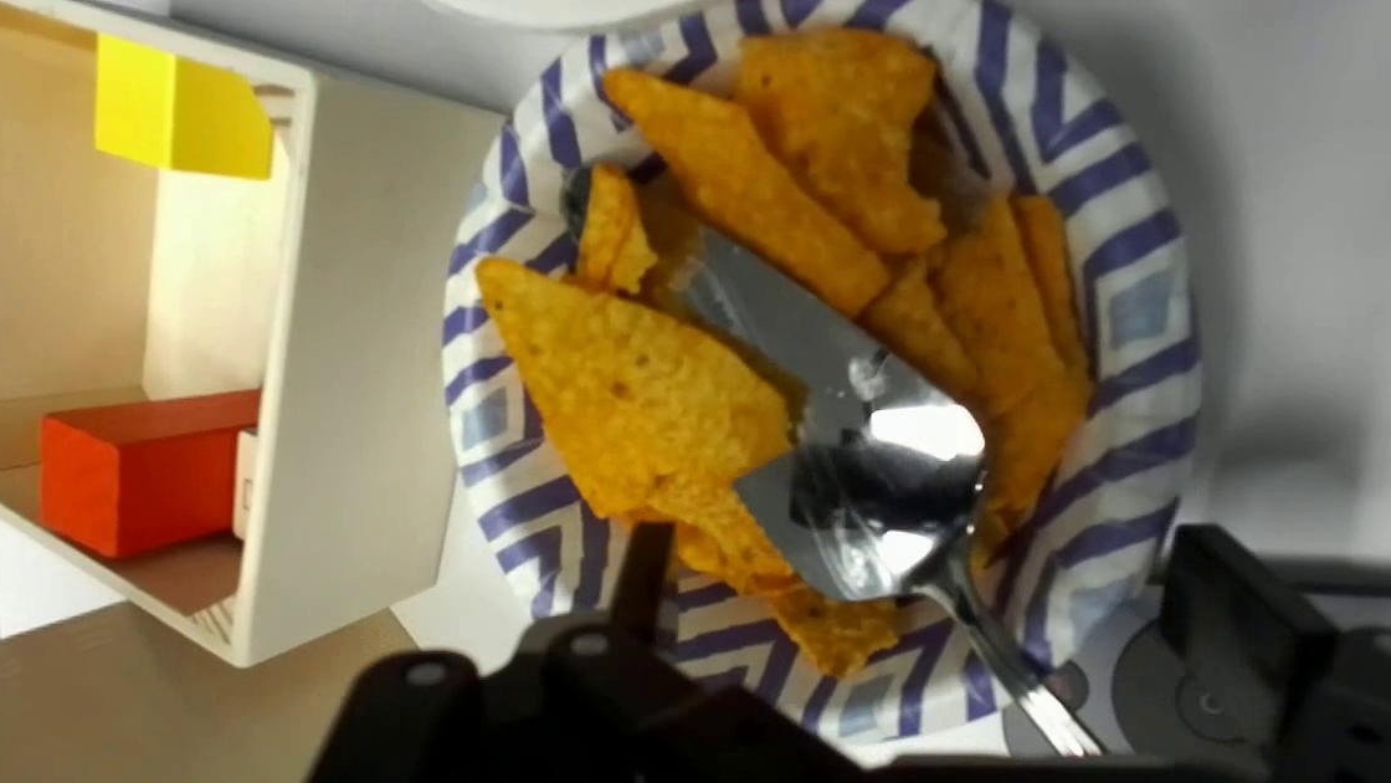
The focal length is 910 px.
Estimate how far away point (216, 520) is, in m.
0.24
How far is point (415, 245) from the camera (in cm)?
20.6
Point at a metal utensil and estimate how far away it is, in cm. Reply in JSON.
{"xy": [862, 501], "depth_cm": 16.6}
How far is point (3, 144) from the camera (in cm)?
23.9
